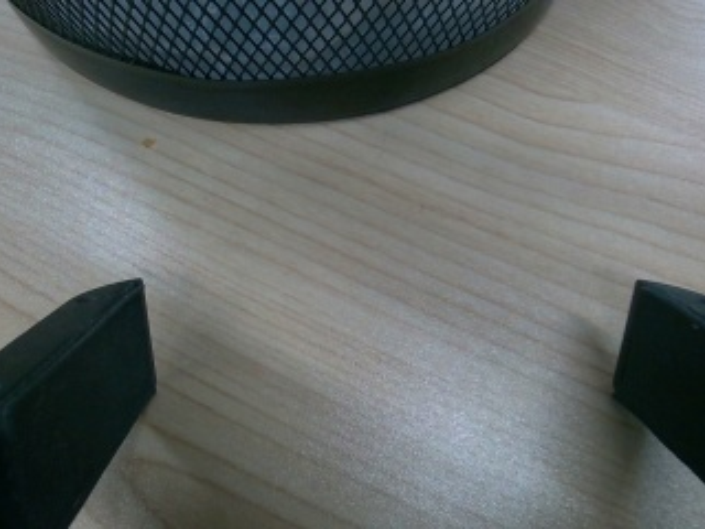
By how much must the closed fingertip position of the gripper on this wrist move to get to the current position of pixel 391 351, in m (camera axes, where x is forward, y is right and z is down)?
(-0.016, 0.002, 0.011)

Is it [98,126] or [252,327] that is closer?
[252,327]

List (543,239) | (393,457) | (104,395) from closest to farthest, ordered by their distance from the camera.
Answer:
1. (104,395)
2. (393,457)
3. (543,239)

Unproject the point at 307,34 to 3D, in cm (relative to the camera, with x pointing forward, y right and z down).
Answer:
(10.6, -1.0, -5.1)

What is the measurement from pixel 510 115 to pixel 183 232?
0.09 meters

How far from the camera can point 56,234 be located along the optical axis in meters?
0.11

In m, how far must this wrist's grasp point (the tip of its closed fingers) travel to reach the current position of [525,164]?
0.05

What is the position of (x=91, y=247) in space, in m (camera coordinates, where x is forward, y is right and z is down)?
(0.106, -0.059, -0.004)

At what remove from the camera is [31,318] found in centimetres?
9.8

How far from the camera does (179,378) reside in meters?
0.09

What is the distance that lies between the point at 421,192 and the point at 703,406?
67 mm

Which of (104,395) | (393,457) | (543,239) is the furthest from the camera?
(543,239)

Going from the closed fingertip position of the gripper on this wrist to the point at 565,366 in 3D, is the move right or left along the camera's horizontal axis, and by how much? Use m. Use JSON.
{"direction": "right", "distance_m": 0.036}

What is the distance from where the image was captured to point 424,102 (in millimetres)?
125

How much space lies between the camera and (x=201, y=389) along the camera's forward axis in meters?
0.09

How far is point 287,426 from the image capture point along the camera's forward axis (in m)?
0.09

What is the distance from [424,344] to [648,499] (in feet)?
0.15

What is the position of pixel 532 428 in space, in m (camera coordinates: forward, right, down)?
(0.091, 0.034, 0.031)

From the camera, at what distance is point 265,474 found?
0.09 m

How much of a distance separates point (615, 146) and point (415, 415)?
0.276ft

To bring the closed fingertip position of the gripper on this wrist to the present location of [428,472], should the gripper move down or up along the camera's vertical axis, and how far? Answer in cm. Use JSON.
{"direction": "down", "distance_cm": 3.1}

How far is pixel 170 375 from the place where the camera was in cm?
9.4

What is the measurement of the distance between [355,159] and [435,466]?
71mm

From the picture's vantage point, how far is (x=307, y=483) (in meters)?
0.09

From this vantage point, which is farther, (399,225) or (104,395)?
(399,225)

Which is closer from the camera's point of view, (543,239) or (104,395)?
(104,395)
